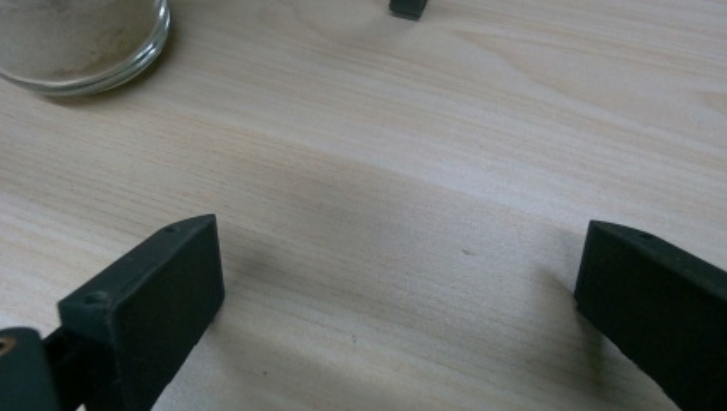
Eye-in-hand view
The distance between the lens and the spot at x=218, y=139 is 12 centimeters.
The camera sees the spot at x=340, y=31 at a depth of 14 centimeters.
Measured point to point, the spot at x=24, y=233 and the spot at x=340, y=31 are 12 centimeters apart.
The straight-line distance between the spot at x=494, y=329 and the spot at x=451, y=38 is 11 centimeters.
The spot at x=720, y=214 lies at roughly 11 centimeters from the camera.
